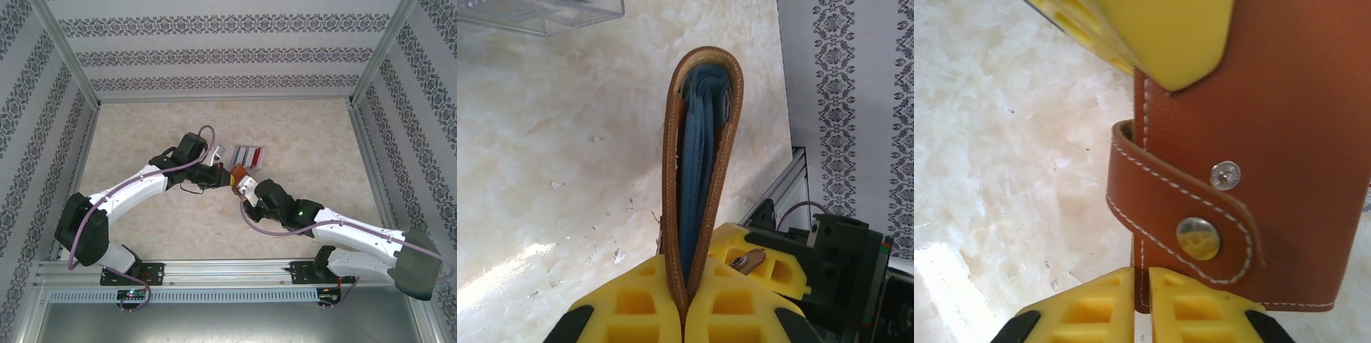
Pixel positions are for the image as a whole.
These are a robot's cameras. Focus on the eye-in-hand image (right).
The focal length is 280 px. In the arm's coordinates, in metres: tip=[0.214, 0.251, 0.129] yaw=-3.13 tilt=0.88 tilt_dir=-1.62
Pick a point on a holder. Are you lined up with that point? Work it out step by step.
Holder: pixel (1285, 107)
Where the gripper would land, going straight down: (1129, 291)
Error right in the picture ≈ 0.032 m
Error up in the picture ≈ 0.040 m
Picture right, in the arm's axes = (cos(yaw), sin(yaw)) = (cos(-3.13), sin(-3.13)) = (-1.000, -0.012)
Picture up, in the arm's axes = (-sin(yaw), cos(yaw)) = (0.012, -1.000)
Move = error right × picture right + error up × picture up = 0.032 × (-1.000, -0.012) + 0.040 × (0.012, -1.000) = (-0.032, -0.040) m
Target = tip + move = (0.214, 0.251) + (-0.032, -0.040) = (0.182, 0.211) m
Length of the move = √((-0.032)² + (-0.040)²) = 0.051 m
Lined up (within 0.02 m)? 0.051 ≥ 0.02, so no
